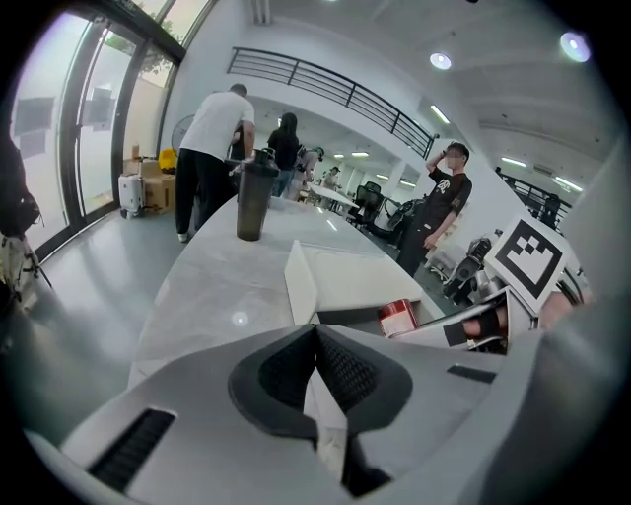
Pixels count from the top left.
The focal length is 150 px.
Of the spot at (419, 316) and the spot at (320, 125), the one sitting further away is the spot at (320, 125).
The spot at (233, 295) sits 21.6 cm from the camera.
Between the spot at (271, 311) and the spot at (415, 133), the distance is 605.0 cm.
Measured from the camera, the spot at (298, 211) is 75.3 cm away.
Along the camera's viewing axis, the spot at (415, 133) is 345.4 cm out.
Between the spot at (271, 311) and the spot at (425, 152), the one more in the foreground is the spot at (271, 311).
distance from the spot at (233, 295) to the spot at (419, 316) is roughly 35.2 cm
